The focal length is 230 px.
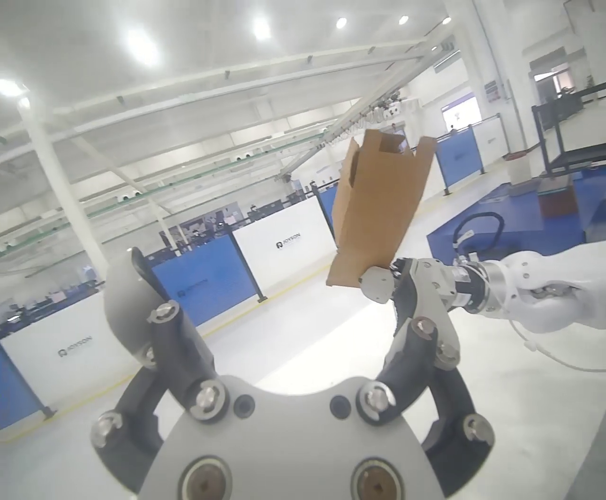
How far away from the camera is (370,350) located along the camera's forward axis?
61.6cm

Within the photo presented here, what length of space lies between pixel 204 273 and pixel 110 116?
341.7cm

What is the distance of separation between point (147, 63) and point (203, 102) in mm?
1157

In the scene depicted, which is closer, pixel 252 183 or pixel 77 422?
pixel 77 422

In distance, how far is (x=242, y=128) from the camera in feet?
17.454

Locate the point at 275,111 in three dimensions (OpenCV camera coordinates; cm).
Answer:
(-44.7, -334.7, 541.7)

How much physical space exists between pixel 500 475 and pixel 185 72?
5563mm

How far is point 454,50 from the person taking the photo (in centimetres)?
445.5

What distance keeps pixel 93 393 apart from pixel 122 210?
3.675 m

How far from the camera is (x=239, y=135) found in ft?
18.632

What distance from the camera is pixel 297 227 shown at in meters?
3.449

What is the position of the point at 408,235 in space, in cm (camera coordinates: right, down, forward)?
(167.7, -22.2, 330.7)

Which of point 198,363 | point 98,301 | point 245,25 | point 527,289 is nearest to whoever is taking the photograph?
point 198,363

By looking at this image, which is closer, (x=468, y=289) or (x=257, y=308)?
(x=468, y=289)

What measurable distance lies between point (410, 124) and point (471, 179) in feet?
7.859

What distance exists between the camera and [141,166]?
192.91 inches

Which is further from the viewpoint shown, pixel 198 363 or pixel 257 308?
pixel 257 308

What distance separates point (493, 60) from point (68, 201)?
301.66 inches

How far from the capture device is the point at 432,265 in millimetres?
326

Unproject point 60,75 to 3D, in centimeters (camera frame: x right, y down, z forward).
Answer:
(-345.8, -257.7, 295.0)

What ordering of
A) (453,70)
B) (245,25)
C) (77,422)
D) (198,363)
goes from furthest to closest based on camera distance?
(453,70), (245,25), (77,422), (198,363)

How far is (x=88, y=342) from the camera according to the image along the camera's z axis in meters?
2.502

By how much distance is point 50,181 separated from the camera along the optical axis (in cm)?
288.8
